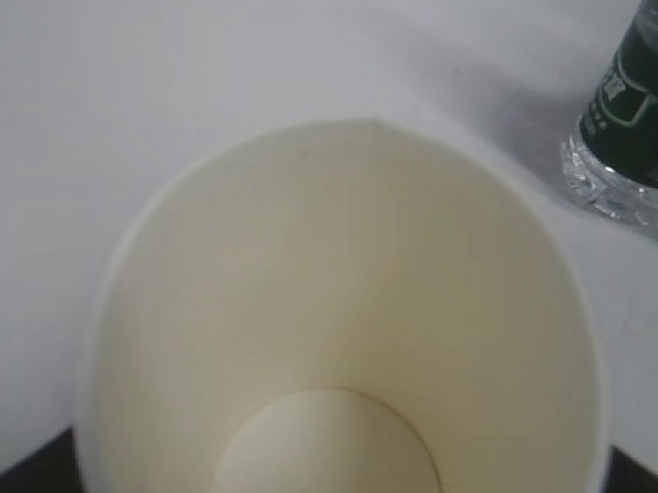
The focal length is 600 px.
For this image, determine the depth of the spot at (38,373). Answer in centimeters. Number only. 20.3
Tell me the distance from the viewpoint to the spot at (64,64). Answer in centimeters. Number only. 30.0
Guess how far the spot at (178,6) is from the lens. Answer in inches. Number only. 13.4
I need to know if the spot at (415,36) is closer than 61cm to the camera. yes
